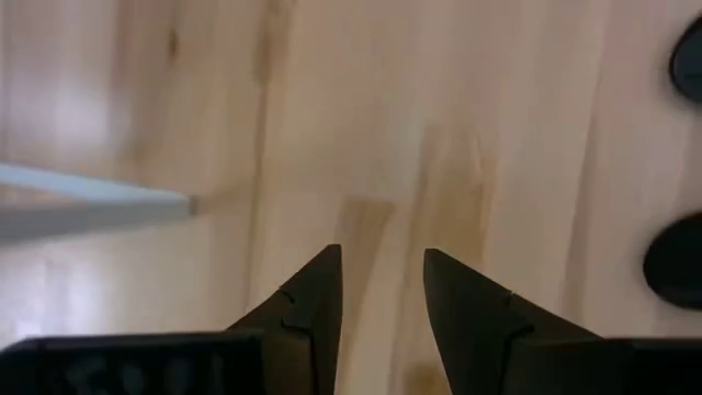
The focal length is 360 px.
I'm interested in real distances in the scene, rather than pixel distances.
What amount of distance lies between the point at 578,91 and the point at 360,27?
0.416 feet

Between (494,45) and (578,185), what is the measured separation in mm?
90

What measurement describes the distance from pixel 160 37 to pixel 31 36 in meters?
0.11

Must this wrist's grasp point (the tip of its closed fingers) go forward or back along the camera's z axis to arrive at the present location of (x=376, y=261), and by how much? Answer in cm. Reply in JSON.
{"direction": "forward", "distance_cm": 10.5}

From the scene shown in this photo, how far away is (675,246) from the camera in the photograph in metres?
0.18

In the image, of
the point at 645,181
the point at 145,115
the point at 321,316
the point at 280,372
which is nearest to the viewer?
the point at 280,372

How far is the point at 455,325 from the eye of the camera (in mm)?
80

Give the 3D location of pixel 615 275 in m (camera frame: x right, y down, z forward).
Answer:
(0.140, 0.040, 0.189)

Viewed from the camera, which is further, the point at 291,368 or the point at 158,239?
the point at 158,239

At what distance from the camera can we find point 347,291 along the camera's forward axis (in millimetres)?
219

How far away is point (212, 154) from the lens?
23.3cm

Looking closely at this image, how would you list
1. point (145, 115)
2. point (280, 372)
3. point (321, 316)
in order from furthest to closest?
1. point (145, 115)
2. point (321, 316)
3. point (280, 372)

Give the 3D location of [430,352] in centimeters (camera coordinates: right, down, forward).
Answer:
(4.5, 9.0, 21.0)

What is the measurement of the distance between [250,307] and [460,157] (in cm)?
16.2

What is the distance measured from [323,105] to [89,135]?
0.17 m

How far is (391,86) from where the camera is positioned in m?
0.21

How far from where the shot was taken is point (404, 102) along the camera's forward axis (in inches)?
8.16

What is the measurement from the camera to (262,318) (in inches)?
2.49

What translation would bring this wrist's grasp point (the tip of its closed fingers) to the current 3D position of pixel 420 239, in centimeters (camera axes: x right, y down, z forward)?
(2.9, 0.4, 9.9)

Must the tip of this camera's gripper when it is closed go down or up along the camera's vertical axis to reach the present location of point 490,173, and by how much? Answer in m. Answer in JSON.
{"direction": "up", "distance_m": 0.034}

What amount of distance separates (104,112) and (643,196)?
1.109 feet

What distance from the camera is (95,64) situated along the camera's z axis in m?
0.25

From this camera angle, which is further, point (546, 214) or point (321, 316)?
point (546, 214)

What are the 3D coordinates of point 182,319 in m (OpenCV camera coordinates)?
(-0.118, 0.082, 0.242)

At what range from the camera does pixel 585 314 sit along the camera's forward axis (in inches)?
7.57

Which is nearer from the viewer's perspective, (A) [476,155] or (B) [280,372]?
(B) [280,372]

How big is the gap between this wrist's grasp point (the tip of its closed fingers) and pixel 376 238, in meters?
0.10
